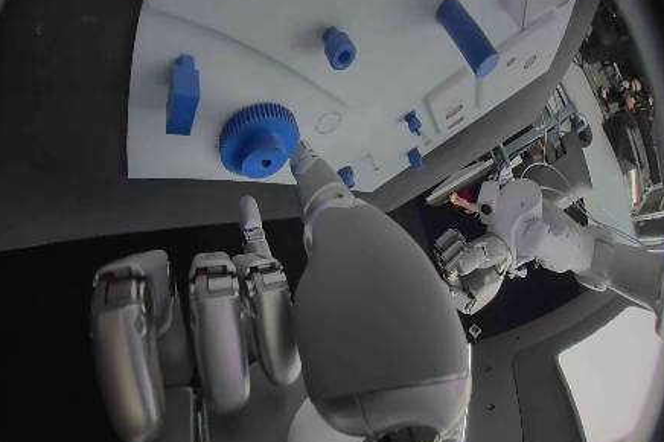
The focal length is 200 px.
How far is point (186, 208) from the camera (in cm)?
19.9
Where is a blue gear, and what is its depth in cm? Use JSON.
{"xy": [258, 140], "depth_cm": 12.6}
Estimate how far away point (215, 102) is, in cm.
10.5
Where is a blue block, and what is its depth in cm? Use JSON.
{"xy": [183, 96], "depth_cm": 6.7}
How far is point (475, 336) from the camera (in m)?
2.032
